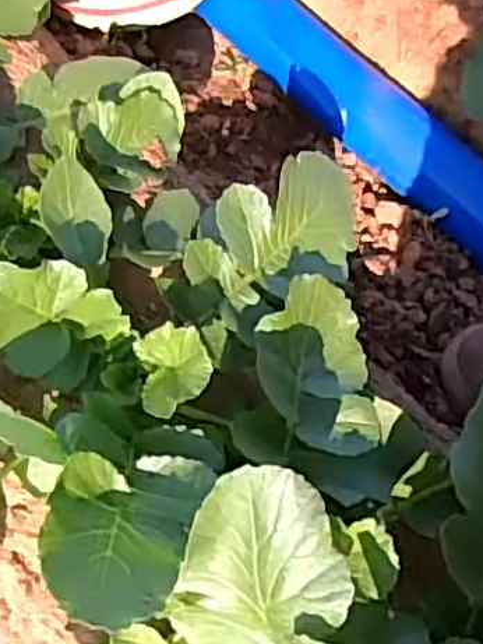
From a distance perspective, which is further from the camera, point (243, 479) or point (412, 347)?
point (412, 347)

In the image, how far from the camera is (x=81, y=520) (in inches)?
14.82

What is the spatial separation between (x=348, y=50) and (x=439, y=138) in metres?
0.116

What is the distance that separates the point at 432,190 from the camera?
2.172ft

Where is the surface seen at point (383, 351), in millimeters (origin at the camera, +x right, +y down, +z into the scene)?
(104, 19, 607)

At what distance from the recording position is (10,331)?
44.1 centimetres

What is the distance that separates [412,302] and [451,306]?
0.117ft

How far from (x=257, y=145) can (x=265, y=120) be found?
0.029 metres

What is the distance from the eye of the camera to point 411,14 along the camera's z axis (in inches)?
26.74

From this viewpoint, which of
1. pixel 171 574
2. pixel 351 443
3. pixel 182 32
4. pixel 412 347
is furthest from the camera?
pixel 182 32

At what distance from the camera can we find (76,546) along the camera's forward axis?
35.9cm

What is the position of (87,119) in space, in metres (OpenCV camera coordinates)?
(-0.104, -0.136, 0.518)

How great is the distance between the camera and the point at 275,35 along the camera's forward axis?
2.253 feet

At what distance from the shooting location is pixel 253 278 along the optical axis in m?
0.484

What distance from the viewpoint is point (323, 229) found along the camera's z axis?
0.506 m

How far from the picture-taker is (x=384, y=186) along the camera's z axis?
2.263ft

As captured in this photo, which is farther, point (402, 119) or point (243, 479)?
point (402, 119)

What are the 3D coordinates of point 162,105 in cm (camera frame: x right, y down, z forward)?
(-5.5, -15.2, 54.2)

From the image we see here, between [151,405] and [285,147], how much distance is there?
1.135 ft

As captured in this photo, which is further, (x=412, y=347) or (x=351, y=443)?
(x=412, y=347)

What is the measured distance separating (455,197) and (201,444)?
1.139 feet

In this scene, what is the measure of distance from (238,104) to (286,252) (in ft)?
0.879

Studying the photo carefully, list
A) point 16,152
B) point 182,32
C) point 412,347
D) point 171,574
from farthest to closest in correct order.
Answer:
point 182,32, point 412,347, point 16,152, point 171,574
